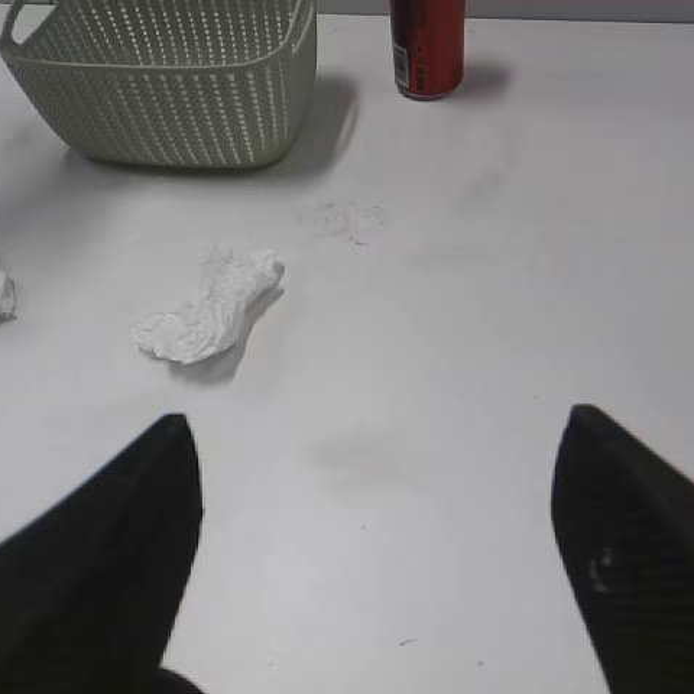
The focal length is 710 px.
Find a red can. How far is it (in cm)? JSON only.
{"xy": [427, 25], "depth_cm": 50.8}
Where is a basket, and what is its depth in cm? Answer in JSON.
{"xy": [159, 83], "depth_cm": 44.5}
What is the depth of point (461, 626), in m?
0.302
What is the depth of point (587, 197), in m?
0.471
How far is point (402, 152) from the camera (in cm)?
51.7
